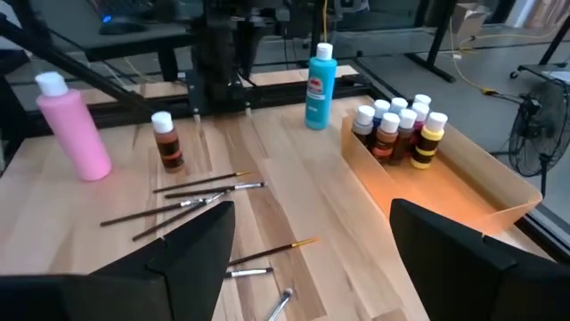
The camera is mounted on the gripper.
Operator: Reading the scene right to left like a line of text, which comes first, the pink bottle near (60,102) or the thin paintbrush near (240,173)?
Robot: the thin paintbrush
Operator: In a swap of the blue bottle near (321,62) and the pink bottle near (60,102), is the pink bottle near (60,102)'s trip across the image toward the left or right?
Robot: right
